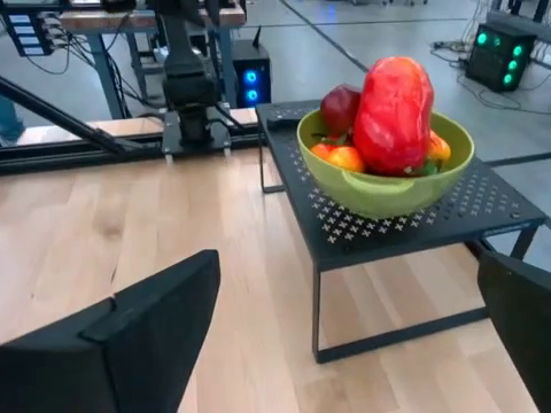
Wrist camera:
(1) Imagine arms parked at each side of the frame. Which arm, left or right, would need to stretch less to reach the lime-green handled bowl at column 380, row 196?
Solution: Right.
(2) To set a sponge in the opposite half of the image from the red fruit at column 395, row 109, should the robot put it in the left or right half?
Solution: Left.
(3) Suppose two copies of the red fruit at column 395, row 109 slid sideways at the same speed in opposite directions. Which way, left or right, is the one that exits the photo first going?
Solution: Right.
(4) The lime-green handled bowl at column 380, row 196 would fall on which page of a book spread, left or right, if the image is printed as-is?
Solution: Right.
